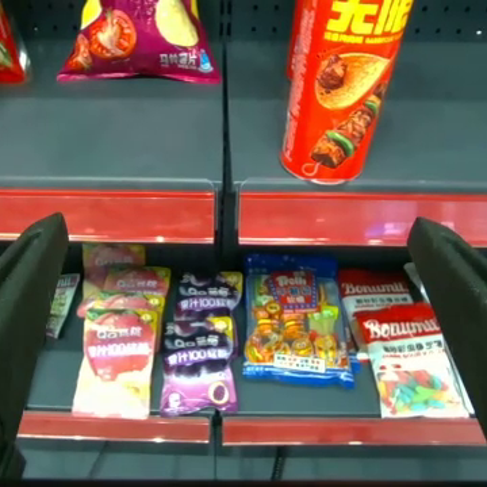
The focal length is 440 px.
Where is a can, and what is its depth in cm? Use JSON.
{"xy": [351, 34], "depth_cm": 25.7}
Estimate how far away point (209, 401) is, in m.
0.617
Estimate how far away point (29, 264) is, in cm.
9.9
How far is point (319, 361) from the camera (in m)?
0.642
